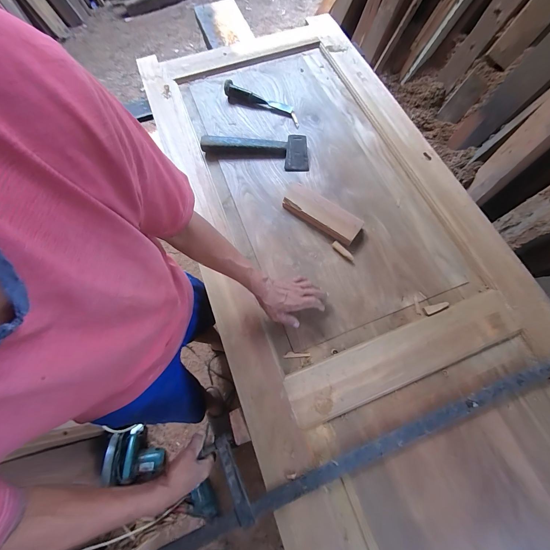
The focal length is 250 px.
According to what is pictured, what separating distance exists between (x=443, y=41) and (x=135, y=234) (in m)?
1.41

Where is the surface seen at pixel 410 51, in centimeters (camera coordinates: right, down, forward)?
(59.8, -98.2, 109.5)

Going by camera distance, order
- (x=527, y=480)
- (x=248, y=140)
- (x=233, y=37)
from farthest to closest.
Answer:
(x=233, y=37)
(x=248, y=140)
(x=527, y=480)

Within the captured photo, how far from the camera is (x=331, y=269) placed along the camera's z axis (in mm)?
677

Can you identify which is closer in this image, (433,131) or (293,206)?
(293,206)

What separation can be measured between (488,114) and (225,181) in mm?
985

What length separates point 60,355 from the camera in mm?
252

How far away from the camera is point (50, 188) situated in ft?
0.62

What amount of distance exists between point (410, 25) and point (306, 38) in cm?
49.7

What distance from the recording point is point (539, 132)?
2.346 feet

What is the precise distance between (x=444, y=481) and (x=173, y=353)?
2.067 ft

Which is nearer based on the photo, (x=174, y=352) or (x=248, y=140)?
(x=174, y=352)

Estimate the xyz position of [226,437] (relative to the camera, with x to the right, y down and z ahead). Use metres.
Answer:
(-0.104, 0.355, 0.563)

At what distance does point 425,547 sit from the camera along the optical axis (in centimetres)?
47.6

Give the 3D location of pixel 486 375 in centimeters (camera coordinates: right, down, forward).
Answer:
(48.2, 22.9, 57.3)

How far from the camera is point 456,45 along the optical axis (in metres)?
0.96

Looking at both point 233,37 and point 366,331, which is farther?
point 233,37

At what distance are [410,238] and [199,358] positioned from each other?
1.07 metres

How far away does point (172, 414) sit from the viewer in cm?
69.8

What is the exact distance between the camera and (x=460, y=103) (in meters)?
0.98

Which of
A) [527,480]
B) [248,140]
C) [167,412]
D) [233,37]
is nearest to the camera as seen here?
[527,480]

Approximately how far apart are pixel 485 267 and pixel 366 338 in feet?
1.25

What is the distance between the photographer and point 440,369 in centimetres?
58.5
